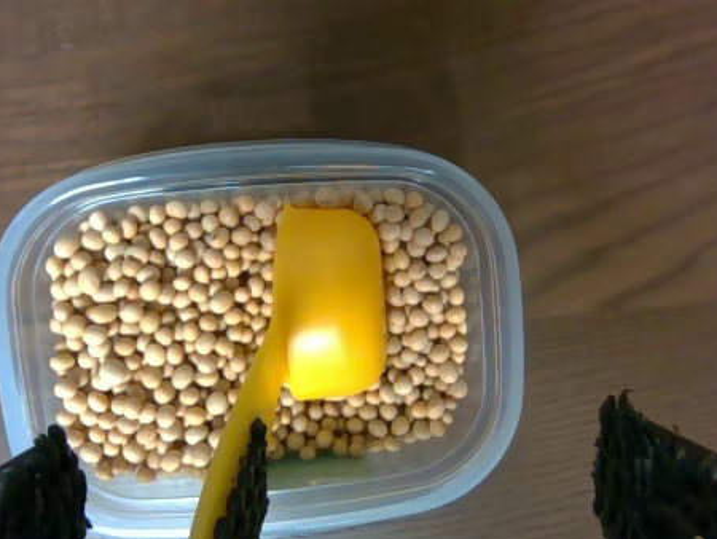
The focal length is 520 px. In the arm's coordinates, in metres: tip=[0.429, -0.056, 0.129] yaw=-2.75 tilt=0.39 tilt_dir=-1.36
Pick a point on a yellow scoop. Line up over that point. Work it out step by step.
Yellow scoop: at (329, 311)
Spot straight below the gripper: (308, 388)
Error right in the picture: about 0.006 m
Error up in the picture: about 0.025 m
Picture right, in the arm's axes = (cos(yaw), sin(yaw)) = (cos(-2.75), sin(-2.75)) = (-0.924, -0.382)
Picture up, in the arm's axes = (-sin(yaw), cos(yaw)) = (0.382, -0.924)
Move = error right * picture right + error up * picture up = 0.006 * (-0.924, -0.382) + 0.025 * (0.382, -0.924) = (0.004, -0.025) m
Goal = tip + move = (0.429, -0.056) + (0.004, -0.025) = (0.433, -0.081) m
Distance to move = sqrt(0.004^2 + (-0.025)^2) = 0.025 m
Lined up already (within 0.02 m)? 0.025 >= 0.02, so no
